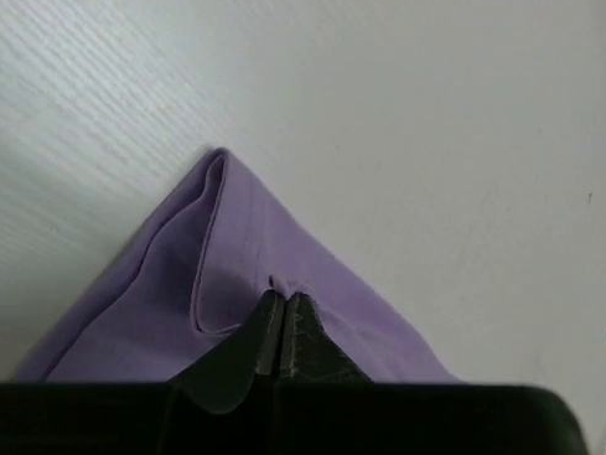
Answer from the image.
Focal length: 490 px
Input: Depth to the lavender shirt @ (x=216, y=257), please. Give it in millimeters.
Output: The camera is separated from the lavender shirt @ (x=216, y=257) by 194 millimeters.
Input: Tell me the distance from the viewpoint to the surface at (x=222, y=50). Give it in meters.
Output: The estimated depth of the surface at (x=222, y=50) from the camera is 0.186 meters.
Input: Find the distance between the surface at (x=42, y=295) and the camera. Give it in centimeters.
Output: The surface at (x=42, y=295) is at a depth of 16.0 centimeters.
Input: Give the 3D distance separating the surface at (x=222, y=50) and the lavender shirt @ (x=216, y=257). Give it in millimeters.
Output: As the crow flies, the surface at (x=222, y=50) to the lavender shirt @ (x=216, y=257) is 79 millimeters.
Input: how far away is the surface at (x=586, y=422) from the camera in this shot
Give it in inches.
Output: The surface at (x=586, y=422) lies at roughly 22.0 inches from the camera.
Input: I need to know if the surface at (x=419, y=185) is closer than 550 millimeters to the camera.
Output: yes
